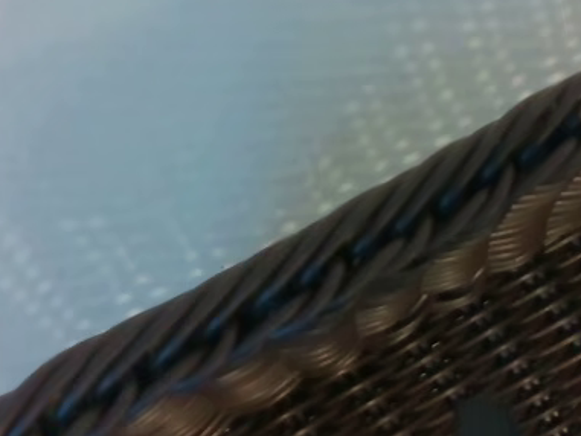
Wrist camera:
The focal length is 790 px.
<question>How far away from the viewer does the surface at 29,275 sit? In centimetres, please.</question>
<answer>It's 25.3 centimetres away.</answer>
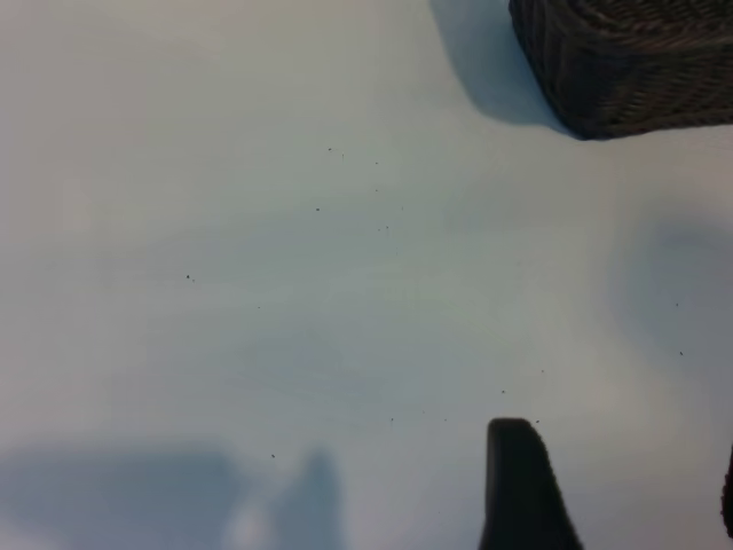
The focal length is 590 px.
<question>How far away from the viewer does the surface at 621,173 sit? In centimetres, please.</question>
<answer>It's 40.3 centimetres away.</answer>
